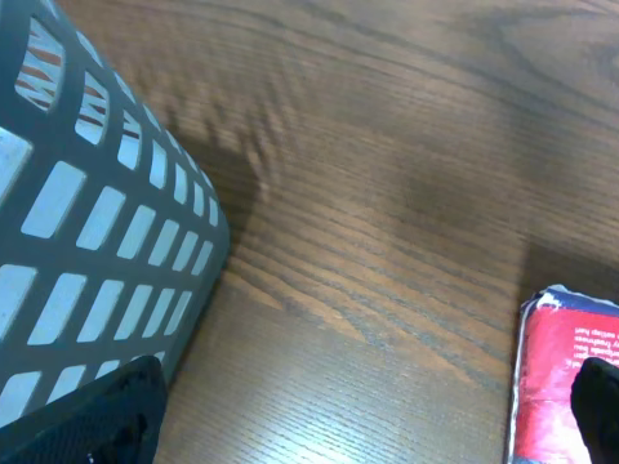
Please state the horizontal and vertical adjustment that aligns the gripper's axis with the large grey plastic basket located at column 90, row 240. (Unit: cm)
Left 10.1cm / up 0.3cm

Does the TCP fall short of the large grey plastic basket located at column 90, row 240 after 15cm along its heading? Answer yes or no.
No

